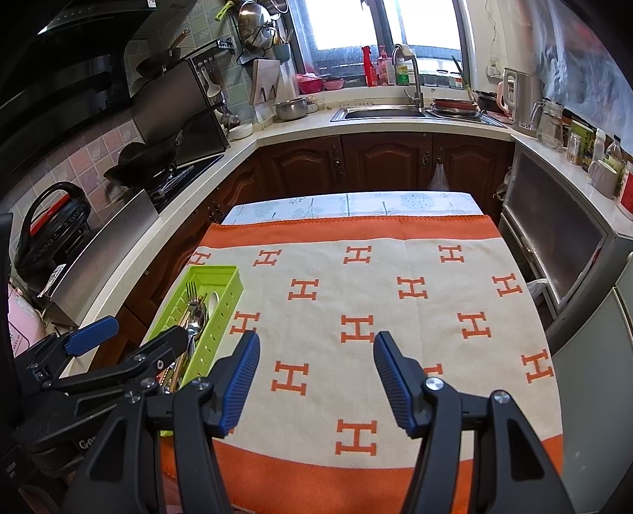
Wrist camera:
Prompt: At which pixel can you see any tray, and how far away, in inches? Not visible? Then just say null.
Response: 220,276, 17 in

